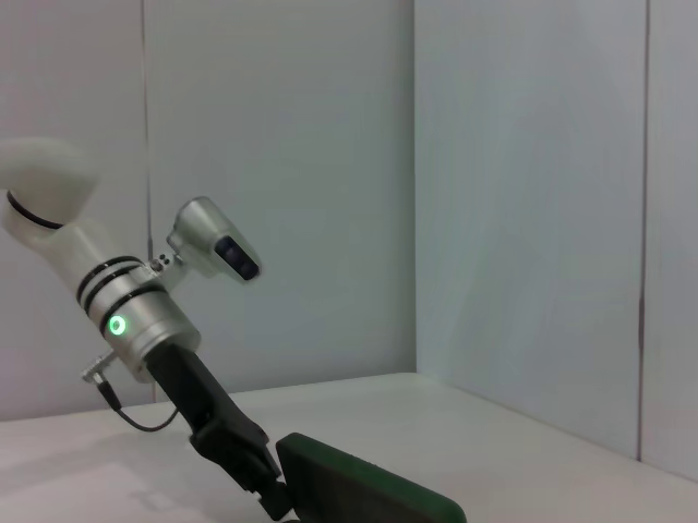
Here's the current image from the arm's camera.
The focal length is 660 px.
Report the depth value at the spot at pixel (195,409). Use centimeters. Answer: Approximately 43.0 centimeters.
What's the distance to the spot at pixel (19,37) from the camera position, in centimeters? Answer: Approximately 67.1 centimeters.
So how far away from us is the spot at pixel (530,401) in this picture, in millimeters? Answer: Approximately 702 millimeters.
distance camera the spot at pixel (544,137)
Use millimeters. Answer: Approximately 660 millimeters.
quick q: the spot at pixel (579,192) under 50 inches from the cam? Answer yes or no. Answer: Yes.
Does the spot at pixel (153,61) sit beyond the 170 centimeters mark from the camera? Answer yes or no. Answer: No.
